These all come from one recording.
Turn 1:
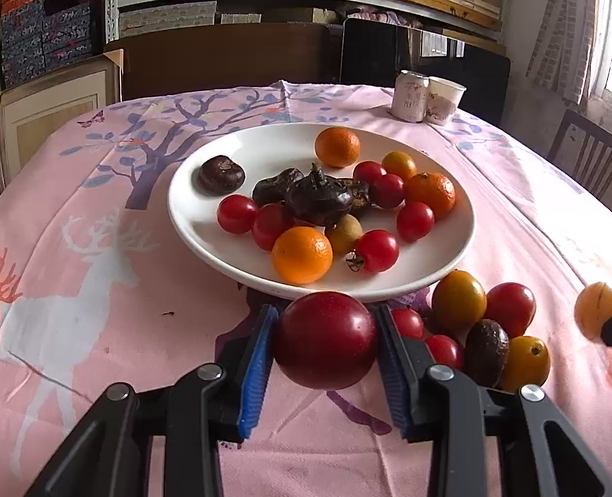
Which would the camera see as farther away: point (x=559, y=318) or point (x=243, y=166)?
Point (x=243, y=166).
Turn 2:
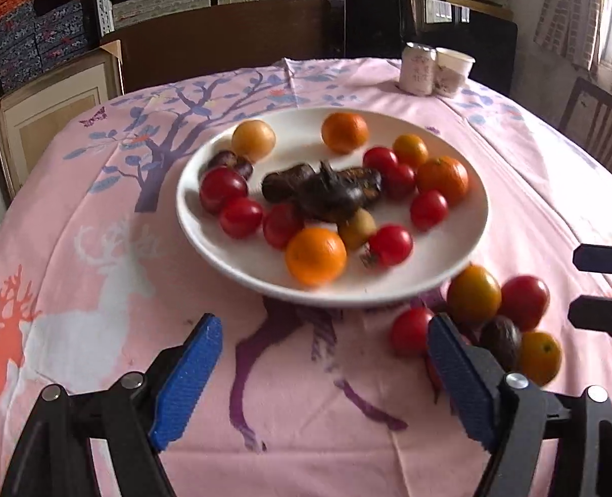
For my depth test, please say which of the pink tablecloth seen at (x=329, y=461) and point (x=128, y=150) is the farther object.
Point (x=128, y=150).
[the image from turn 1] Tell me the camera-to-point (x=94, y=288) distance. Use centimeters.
18.5 centimetres.
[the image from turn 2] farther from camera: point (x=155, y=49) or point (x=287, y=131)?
Point (x=155, y=49).
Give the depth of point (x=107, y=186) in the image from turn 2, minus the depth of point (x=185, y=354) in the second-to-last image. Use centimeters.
13.2 centimetres.
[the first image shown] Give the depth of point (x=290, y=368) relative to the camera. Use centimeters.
10.2 centimetres.
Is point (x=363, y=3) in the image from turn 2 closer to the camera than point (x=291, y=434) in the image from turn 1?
No.
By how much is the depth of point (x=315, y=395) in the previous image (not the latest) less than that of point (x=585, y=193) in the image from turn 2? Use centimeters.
13.3 centimetres.
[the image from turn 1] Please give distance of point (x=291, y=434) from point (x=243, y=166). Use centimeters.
24.9 centimetres.
